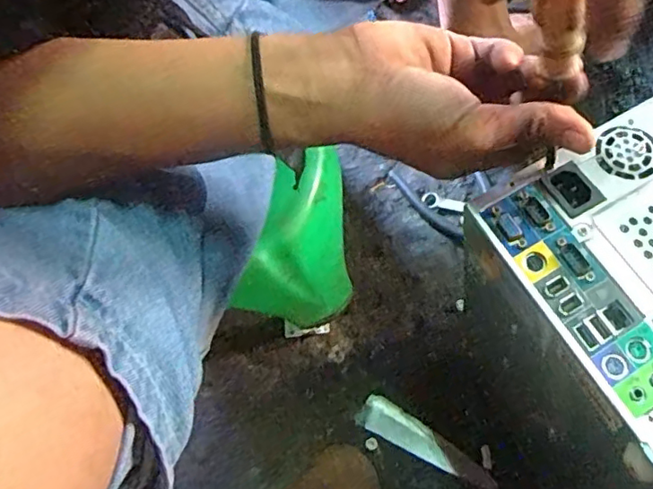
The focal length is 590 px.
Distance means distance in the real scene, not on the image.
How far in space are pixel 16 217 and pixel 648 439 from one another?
29.6 cm

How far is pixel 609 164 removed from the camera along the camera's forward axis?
0.320 metres

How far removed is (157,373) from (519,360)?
1.273 feet

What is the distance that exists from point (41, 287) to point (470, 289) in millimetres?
431

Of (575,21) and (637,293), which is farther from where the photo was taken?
(637,293)

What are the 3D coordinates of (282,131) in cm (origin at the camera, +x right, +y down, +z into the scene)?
(-1.9, -5.4, 28.7)

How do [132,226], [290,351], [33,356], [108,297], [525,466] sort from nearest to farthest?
[33,356] → [108,297] → [132,226] → [525,466] → [290,351]

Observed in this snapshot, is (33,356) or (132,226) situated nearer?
(33,356)

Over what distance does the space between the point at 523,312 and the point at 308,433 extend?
240 mm

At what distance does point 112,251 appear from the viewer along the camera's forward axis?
0.929 feet

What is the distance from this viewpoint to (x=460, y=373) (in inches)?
22.33

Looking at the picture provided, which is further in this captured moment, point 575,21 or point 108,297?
point 108,297

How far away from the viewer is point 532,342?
557 millimetres

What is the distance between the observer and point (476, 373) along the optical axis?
0.564m

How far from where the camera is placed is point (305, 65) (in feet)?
0.928

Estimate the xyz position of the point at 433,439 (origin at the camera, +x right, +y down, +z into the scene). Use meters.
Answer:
(0.103, 0.184, 0.547)

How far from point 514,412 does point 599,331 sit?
0.289m

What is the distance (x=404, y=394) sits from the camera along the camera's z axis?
57.0 centimetres

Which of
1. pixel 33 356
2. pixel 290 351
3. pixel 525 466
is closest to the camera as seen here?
pixel 33 356

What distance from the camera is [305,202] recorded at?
0.502 m

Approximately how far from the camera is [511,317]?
0.571 m

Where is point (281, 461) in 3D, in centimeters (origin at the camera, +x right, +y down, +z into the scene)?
(-3.8, 20.1, 56.5)

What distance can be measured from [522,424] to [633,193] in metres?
0.301
